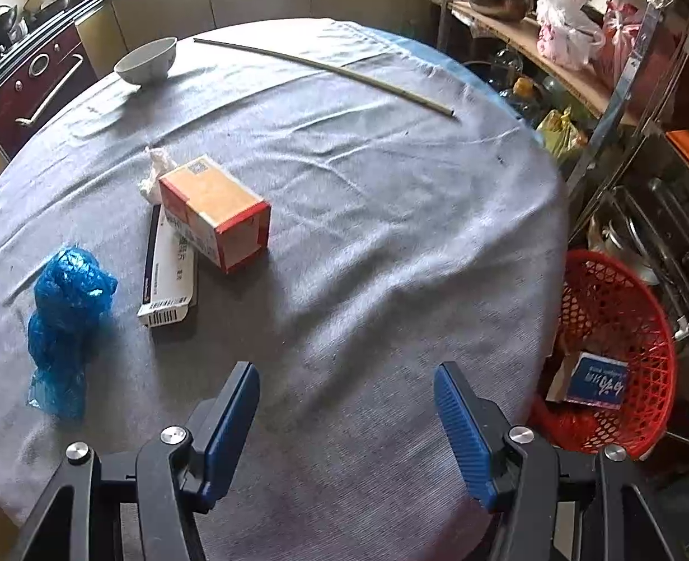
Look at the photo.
How much extra depth does the spot at pixel (x=140, y=152) have over the round grey-clothed table seen at (x=401, y=242)?
(A) 0.165 m
(B) 0.077 m
(C) 0.036 m
(B)

How much extra depth does the spot at pixel (x=546, y=425) have over the spot at pixel (x=262, y=428)?
(A) 0.021 m
(B) 0.013 m
(C) 0.035 m
(D) 0.008 m
(C)

How much extra depth does the red basket seen at (x=619, y=298) have over the spot at pixel (x=257, y=214)?
(A) 0.040 m
(B) 0.104 m
(C) 0.168 m
(D) 0.065 m
(B)

How much extra depth does the spot at pixel (x=337, y=129) have over the spot at pixel (x=95, y=445)?
(A) 0.411 m
(B) 0.670 m
(C) 0.252 m
(D) 0.154 m
(D)

